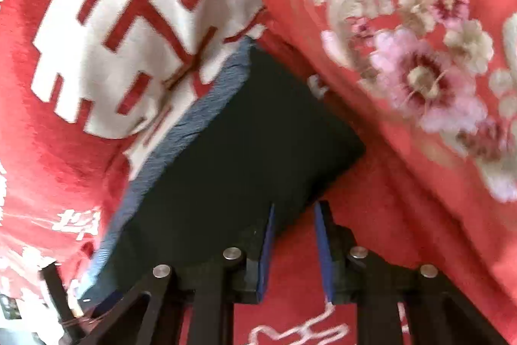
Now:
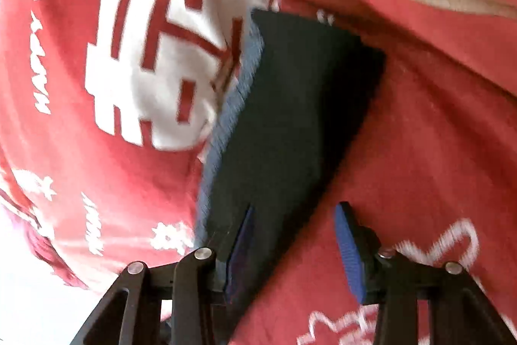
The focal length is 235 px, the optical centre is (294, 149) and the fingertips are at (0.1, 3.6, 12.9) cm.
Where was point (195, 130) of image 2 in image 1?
[129, 125]
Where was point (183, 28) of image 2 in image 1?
[162, 18]
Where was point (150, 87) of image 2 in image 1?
[105, 67]
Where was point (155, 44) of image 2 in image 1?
[127, 24]
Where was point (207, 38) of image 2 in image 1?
[181, 38]
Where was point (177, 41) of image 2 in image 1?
[150, 29]
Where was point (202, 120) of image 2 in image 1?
[140, 116]
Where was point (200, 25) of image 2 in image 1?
[181, 23]
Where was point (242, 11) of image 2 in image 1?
[220, 23]
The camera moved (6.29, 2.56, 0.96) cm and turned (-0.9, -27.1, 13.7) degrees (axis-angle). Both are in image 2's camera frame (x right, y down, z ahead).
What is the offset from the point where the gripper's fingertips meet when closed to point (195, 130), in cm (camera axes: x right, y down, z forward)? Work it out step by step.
Same point in image 1: (129, 125)
Lens distortion: too large to triangulate
Depth ≈ 32.9 cm
Right of the camera ≈ -14.9 cm
Down from the camera ≈ -2.7 cm
From the fingertips = (right, down, depth) − fingertips = (-14.9, -2.7, 32.9) − (0.1, 3.6, 12.9) = (-15.0, -6.3, 20.0) cm
Is that point where the fingertips would close? no
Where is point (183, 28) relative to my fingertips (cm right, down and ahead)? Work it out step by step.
Same point in image 1: (162, 18)
Lens distortion: too large to triangulate
Depth ≈ 21.9 cm
Right of the camera ≈ -12.5 cm
Down from the camera ≈ -13.7 cm
From the fingertips = (right, down, depth) − fingertips = (-12.5, -13.7, 21.9) − (0.1, 3.6, 12.9) = (-12.6, -17.3, 9.0) cm
Is that point where the fingertips would close? no
